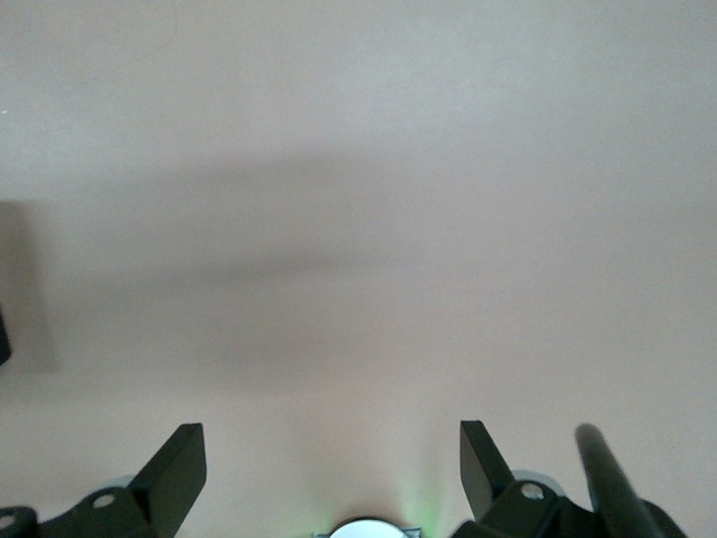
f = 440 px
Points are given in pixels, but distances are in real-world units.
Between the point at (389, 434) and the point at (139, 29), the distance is 64.4 centimetres.
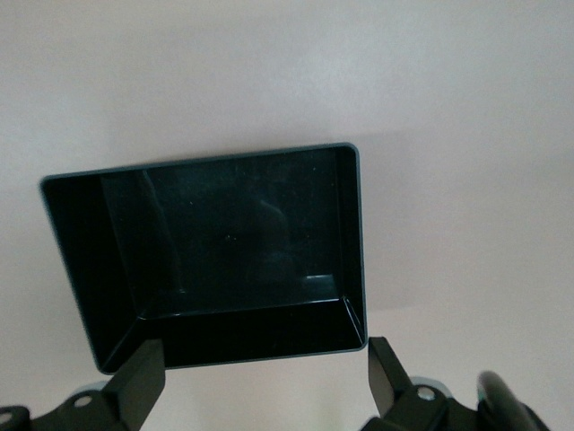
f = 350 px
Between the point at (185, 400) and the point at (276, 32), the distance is 55.2 centimetres.
